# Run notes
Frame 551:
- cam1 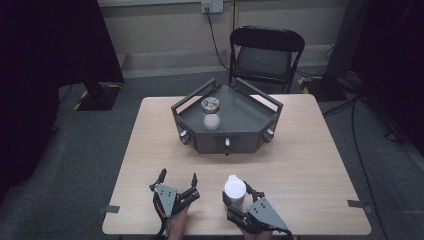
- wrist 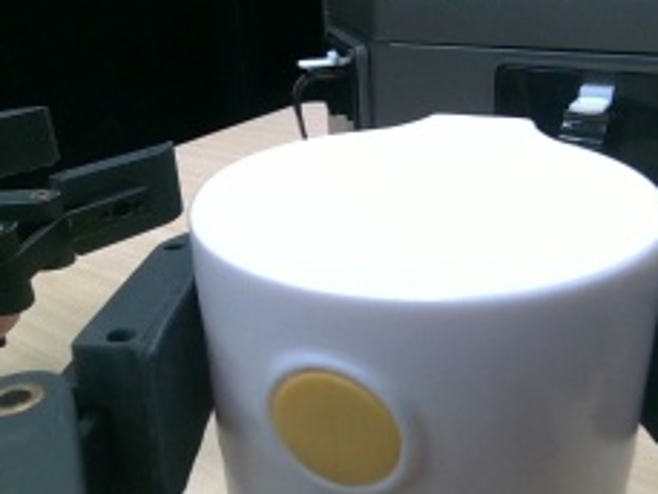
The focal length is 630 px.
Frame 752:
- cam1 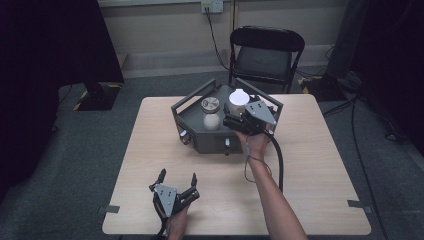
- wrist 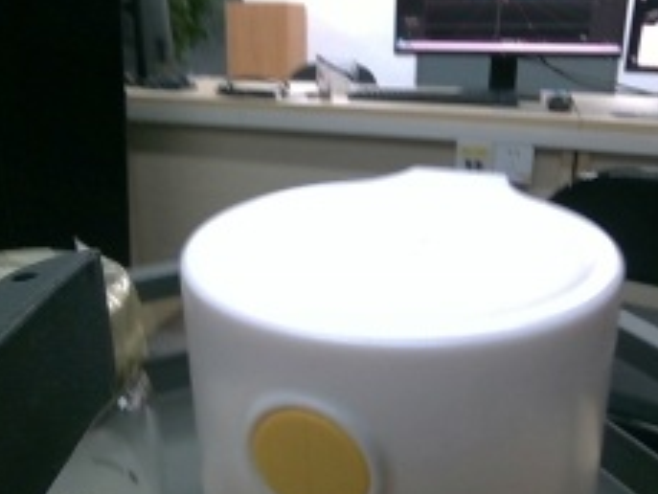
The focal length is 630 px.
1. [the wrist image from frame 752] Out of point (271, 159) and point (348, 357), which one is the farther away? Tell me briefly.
Looks like point (271, 159).
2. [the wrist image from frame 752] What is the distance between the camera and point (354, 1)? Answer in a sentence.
I'd estimate 4049 mm.
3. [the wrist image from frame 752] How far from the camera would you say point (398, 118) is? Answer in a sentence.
Its depth is about 1461 mm.
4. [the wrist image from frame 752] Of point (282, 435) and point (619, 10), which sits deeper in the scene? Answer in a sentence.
The more distant is point (619, 10).
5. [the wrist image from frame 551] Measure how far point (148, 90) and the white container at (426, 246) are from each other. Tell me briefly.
About 1591 mm, straight-line.
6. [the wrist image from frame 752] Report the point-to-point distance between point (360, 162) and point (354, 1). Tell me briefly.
roughly 2876 mm
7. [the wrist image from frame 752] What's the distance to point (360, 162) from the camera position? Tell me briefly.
1539 mm from the camera.
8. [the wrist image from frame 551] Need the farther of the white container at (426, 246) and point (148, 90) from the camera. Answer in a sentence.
Point (148, 90) is farther.
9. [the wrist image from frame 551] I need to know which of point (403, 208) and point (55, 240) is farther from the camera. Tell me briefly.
Looks like point (55, 240).
